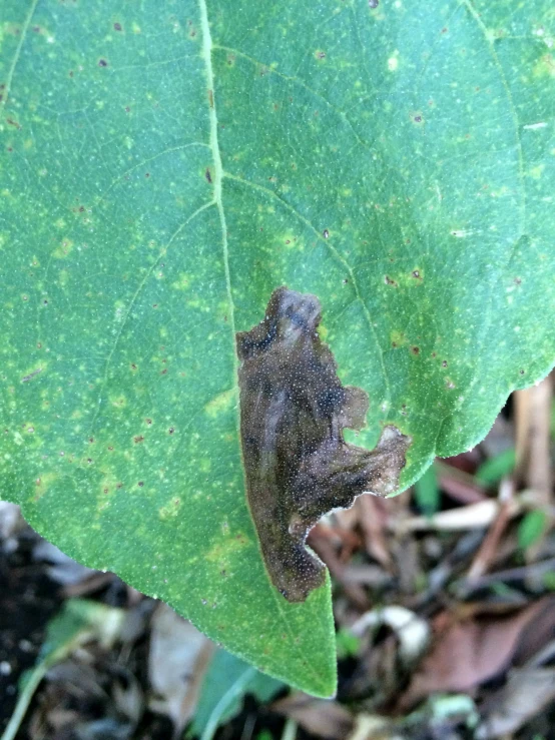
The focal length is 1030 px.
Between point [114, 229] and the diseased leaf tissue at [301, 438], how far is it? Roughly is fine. Around 2 inches
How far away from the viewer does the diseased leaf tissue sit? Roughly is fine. Around 7 inches
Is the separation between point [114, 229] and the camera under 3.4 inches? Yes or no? No
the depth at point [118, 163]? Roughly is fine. Around 6 inches
